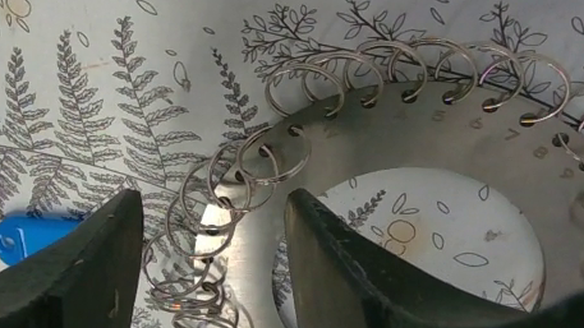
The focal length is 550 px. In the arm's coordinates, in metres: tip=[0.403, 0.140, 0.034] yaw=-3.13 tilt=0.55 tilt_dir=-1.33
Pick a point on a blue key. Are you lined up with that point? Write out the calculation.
Blue key: pixel (24, 234)
Spot straight below the gripper: (226, 157)
Gap right in the picture ≈ -0.070 m
Gap up in the picture ≈ -0.030 m
Picture right, in the arm's axes = (cos(yaw), sin(yaw)) = (cos(-3.13), sin(-3.13)) = (-1.000, -0.012)
Picture up, in the arm's axes = (-sin(yaw), cos(yaw)) = (0.012, -1.000)
Move = gap right · picture right + gap up · picture up = -0.070 · (-1.000, -0.012) + (-0.030) · (0.012, -1.000) = (0.070, 0.031) m
Goal = tip + move = (0.403, 0.140) + (0.070, 0.031) = (0.473, 0.171) m
Length of the move = √(0.070² + 0.031²) = 0.077 m
Lined up (within 0.02 m)? 0.077 ≥ 0.02, so no
